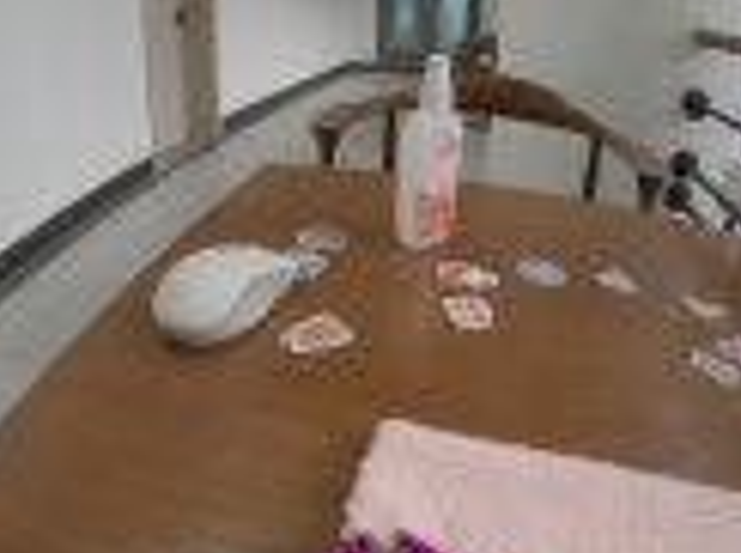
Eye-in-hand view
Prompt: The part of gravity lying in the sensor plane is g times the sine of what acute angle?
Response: About 62°.

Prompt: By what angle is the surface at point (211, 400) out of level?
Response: About 0°.

